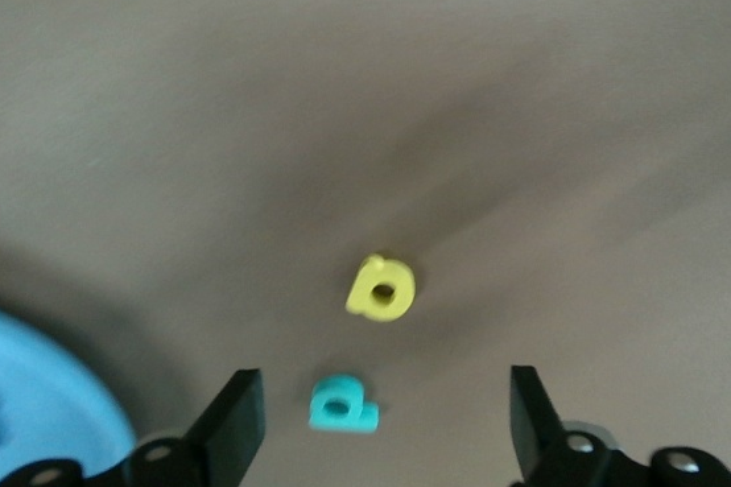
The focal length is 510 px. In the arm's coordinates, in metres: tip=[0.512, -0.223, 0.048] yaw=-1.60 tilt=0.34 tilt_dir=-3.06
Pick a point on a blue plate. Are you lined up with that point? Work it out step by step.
Blue plate: at (56, 411)
Where the gripper would land: (389, 293)
Error right in the picture ≈ -0.150 m
Error up in the picture ≈ -0.053 m
Picture right, in the arm's axes = (cos(yaw), sin(yaw)) = (cos(-1.60), sin(-1.60)) = (-0.029, -1.000)
Picture up, in the arm's axes = (-sin(yaw), cos(yaw)) = (1.000, -0.029)
Move = error right × picture right + error up × picture up = -0.150 × (-0.029, -1.000) + (-0.053) × (1.000, -0.029) = (-0.049, 0.152) m
Goal = tip + move = (0.512, -0.223) + (-0.049, 0.152) = (0.463, -0.071) m
Length of the move = √((-0.049)² + 0.152²) = 0.160 m
Lined up (within 0.02 m)? 0.160 ≥ 0.02, so no
